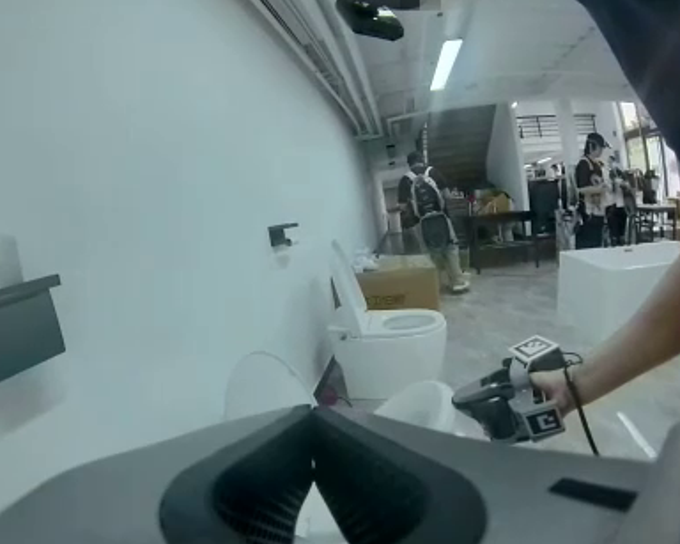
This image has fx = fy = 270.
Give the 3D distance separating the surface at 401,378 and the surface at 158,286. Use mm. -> about 1377 millimetres
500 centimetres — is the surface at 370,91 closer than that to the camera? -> yes
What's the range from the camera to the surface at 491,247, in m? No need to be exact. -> about 4.17 metres
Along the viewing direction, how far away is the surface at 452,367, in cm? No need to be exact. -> about 180 centimetres
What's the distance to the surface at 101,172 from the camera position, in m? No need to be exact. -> about 0.48 metres
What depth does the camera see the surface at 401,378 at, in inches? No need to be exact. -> about 60 inches
